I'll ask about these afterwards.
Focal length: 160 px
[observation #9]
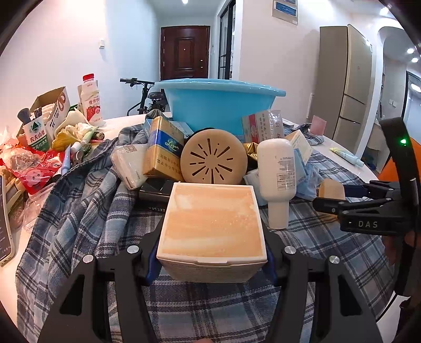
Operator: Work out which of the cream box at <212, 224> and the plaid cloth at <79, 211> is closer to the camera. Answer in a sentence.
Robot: The cream box is nearer.
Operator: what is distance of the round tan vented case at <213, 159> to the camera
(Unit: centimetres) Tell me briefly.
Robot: Around 18.7 cm.
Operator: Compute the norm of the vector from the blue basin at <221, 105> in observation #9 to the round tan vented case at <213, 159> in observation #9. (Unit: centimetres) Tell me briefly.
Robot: About 12.2 cm, straight-line.
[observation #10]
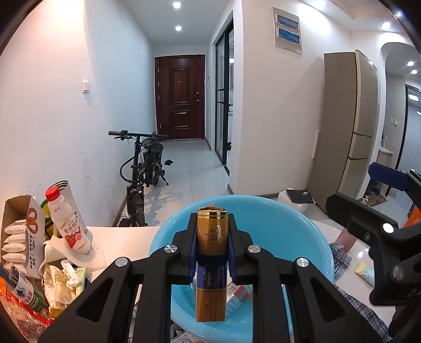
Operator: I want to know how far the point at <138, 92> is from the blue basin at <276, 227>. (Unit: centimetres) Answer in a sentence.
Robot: I'd say 257.8 cm.
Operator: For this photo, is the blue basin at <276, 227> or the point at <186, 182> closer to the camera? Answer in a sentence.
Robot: The blue basin at <276, 227> is nearer the lens.
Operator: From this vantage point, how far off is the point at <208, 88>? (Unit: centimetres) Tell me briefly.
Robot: Around 312.7 cm.
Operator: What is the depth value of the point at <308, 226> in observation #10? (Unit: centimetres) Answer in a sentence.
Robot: It's roughly 26.1 cm from the lens.
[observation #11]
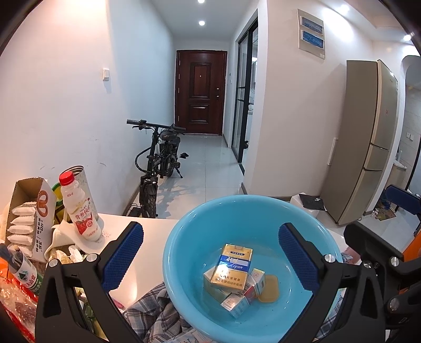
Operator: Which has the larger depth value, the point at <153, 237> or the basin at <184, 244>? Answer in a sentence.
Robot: The point at <153, 237> is the more distant one.
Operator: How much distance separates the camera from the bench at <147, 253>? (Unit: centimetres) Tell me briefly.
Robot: Somewhere near 32.9 cm.
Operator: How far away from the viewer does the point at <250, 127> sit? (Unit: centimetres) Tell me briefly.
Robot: Around 238.3 cm.
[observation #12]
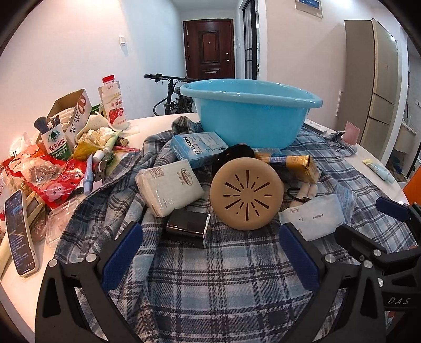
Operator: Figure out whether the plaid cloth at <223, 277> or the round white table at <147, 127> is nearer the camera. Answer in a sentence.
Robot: That's the plaid cloth.
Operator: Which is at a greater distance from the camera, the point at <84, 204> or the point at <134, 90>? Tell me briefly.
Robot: Farther: the point at <134, 90>
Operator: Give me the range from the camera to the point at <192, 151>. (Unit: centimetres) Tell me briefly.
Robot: Approximately 22.7 cm.
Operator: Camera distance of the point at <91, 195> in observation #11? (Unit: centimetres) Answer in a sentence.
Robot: The point at <91, 195> in observation #11 sits about 88.8 cm away.
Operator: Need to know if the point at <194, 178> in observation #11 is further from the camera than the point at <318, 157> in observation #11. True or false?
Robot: true
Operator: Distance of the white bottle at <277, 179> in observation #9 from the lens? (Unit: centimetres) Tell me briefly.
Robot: Roughly 13.8 cm.
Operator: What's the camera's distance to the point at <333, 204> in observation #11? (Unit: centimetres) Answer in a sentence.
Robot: The point at <333, 204> in observation #11 sits about 139.4 cm away.
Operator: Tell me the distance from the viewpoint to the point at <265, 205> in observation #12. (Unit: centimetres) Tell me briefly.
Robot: Close to 16.4 cm.
